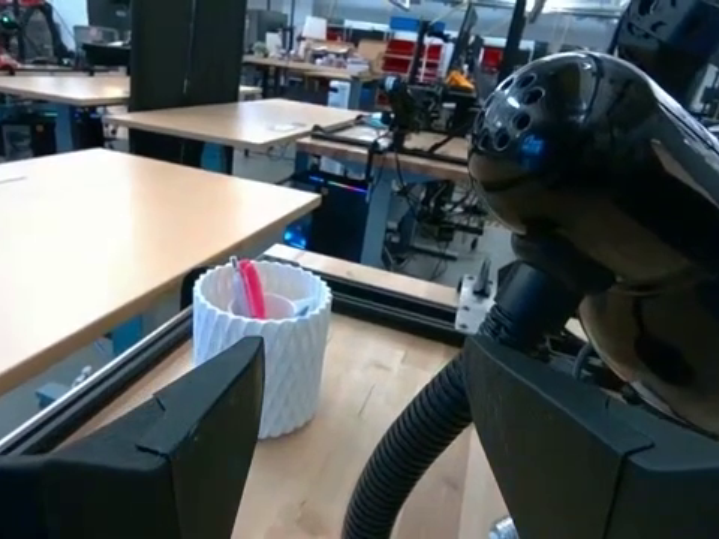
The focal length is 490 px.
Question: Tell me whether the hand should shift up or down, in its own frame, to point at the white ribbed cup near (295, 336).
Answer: down

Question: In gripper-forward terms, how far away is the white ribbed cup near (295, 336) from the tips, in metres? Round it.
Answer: 0.24 metres

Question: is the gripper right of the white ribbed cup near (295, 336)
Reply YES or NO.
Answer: YES

